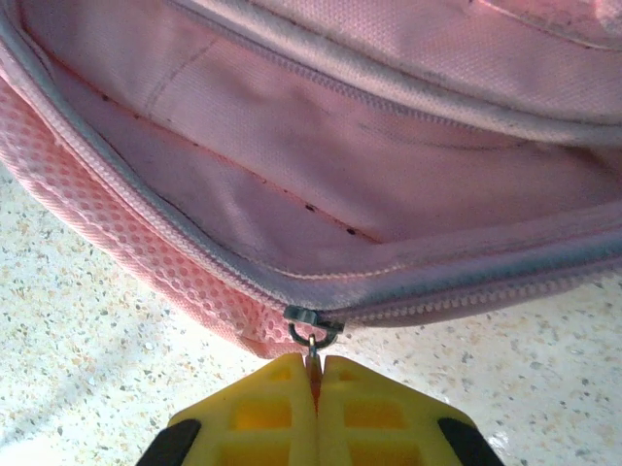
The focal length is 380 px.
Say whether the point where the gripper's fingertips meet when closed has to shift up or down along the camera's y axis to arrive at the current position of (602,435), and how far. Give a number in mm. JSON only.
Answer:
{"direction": "down", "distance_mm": 41}

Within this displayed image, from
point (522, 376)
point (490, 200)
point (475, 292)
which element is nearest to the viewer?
point (475, 292)

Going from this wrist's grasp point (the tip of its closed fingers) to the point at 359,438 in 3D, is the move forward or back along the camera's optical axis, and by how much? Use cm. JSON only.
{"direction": "back", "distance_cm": 3.4}

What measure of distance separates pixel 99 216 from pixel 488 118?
0.418 ft

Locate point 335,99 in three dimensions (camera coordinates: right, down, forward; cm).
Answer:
(0.8, -4.7, 13.1)

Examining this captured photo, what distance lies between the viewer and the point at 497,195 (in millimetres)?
126

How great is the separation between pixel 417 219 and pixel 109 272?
0.153m

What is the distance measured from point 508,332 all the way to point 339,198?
87 millimetres

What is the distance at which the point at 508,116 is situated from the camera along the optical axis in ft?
0.380

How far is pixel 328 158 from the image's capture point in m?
0.132

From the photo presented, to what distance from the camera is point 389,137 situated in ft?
0.425

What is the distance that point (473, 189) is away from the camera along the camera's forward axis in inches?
5.00

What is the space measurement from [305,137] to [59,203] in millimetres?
83

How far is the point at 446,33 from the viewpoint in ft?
0.371

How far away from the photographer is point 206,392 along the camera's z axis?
7.13 inches

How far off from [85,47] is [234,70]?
0.057 m

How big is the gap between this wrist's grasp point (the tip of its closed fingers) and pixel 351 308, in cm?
2.3

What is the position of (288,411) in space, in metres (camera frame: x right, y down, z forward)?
(-0.005, 0.032, 0.070)

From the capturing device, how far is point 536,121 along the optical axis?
0.115 metres

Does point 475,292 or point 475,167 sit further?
point 475,167

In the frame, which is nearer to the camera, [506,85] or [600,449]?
[506,85]

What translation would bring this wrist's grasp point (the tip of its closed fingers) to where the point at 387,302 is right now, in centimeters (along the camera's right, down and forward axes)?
(2.0, -1.6, 1.4)

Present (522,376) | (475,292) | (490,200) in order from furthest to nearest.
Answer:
(522,376) → (490,200) → (475,292)

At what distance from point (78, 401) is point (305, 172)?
0.177 metres

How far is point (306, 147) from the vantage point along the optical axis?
133mm

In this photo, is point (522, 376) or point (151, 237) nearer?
point (151, 237)

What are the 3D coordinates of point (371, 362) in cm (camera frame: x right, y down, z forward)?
(2.5, 5.4, 16.2)
